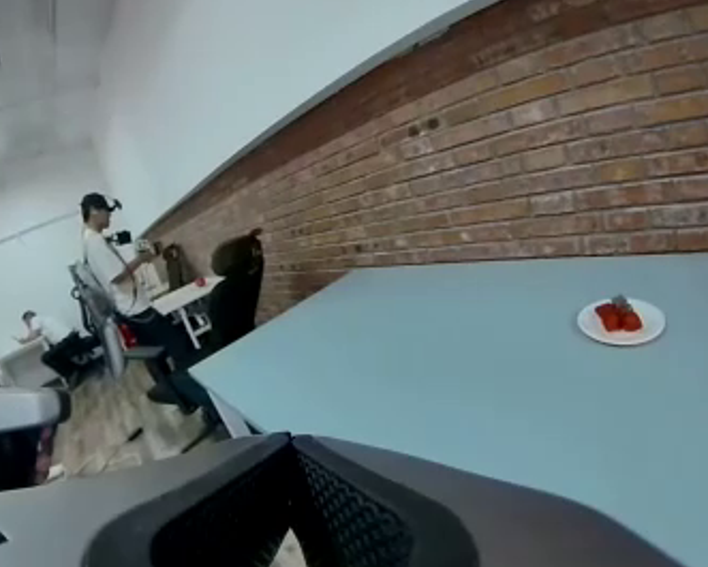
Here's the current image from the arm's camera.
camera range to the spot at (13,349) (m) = 2.51
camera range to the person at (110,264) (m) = 1.69
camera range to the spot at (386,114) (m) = 0.99
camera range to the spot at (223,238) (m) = 2.11
